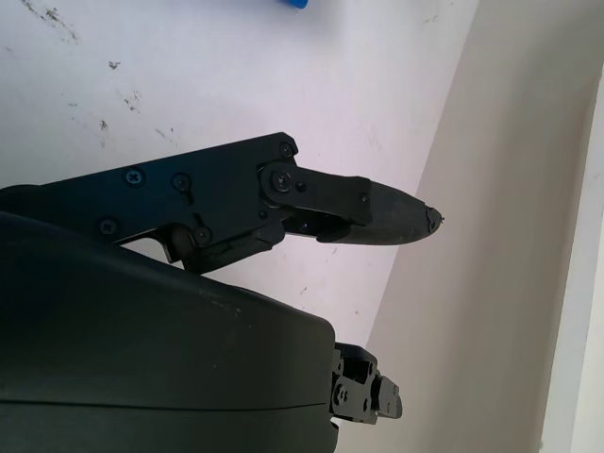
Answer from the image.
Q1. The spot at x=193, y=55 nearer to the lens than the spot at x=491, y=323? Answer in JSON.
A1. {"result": true}

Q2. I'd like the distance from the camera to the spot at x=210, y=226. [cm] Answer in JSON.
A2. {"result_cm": 7.8}

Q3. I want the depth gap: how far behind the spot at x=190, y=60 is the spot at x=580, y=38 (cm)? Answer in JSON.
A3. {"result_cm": 36.2}

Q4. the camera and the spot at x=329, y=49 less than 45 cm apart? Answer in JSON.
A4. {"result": true}

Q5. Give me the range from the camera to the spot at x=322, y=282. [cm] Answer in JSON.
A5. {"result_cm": 42.3}

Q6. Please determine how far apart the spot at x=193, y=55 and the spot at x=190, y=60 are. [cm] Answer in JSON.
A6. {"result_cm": 0.5}

